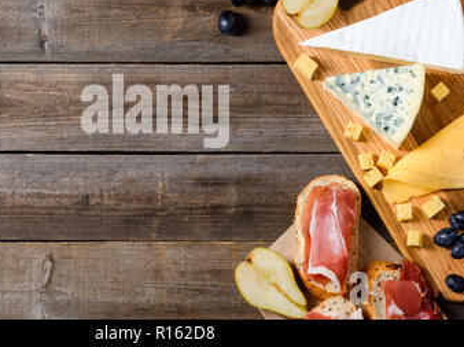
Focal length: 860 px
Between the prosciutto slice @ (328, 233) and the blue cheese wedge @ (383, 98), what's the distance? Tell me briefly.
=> The distance from the prosciutto slice @ (328, 233) to the blue cheese wedge @ (383, 98) is 13.9 cm.
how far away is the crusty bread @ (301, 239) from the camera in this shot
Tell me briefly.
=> The range from the camera to the crusty bread @ (301, 239) is 82.1 cm.
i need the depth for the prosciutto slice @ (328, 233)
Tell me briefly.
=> The z-distance from the camera to the prosciutto slice @ (328, 233) is 81.0 cm.
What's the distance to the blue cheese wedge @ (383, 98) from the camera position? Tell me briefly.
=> The z-distance from the camera to the blue cheese wedge @ (383, 98) is 81.9 cm.
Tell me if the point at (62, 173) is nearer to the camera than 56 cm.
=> nope
